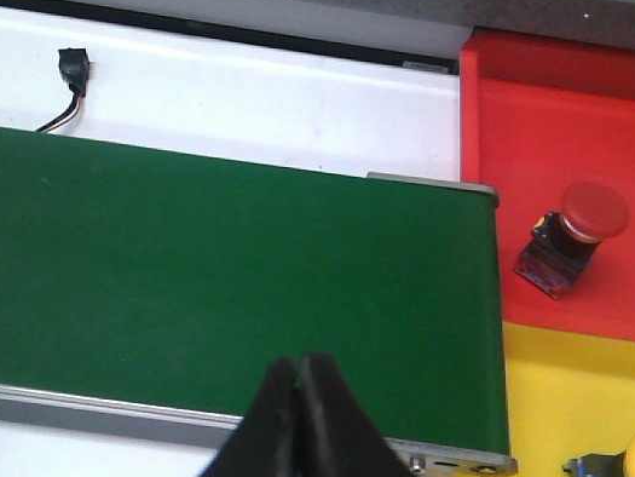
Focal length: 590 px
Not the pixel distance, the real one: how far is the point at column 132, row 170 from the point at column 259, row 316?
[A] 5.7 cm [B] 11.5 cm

B

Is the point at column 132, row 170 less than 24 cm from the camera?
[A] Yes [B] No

B

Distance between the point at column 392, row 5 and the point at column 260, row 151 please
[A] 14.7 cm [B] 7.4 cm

A

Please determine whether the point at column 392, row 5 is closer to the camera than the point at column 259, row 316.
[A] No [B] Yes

A

